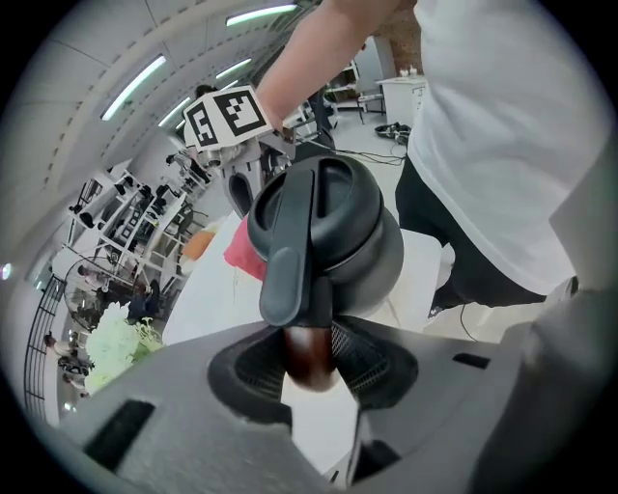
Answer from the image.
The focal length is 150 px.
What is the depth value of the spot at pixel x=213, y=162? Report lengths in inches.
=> Around 6.5 inches.
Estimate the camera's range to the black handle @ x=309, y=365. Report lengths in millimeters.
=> About 75 millimeters.
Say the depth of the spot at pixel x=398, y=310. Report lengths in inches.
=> 8.0 inches or so.
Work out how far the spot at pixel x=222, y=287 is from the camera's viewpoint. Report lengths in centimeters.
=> Approximately 38.1 centimeters.
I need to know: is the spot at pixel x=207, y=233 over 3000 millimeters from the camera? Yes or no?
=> no
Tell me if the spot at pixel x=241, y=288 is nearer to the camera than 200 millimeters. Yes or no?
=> no
